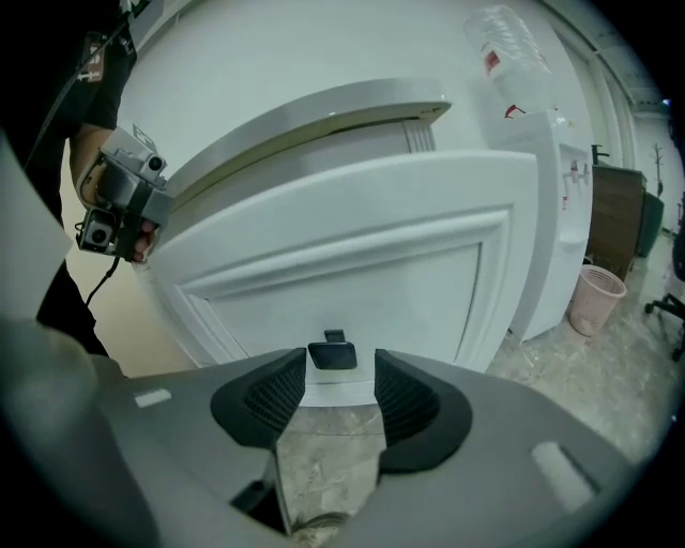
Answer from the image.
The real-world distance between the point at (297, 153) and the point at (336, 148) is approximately 68 mm.
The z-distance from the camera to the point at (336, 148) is 236 mm.
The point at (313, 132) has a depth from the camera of 205 mm.
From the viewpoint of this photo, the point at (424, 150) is 223 mm away.
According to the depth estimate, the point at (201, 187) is 244 mm from the camera.
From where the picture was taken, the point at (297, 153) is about 236 mm away.
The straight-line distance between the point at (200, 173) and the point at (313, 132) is 215 mm.
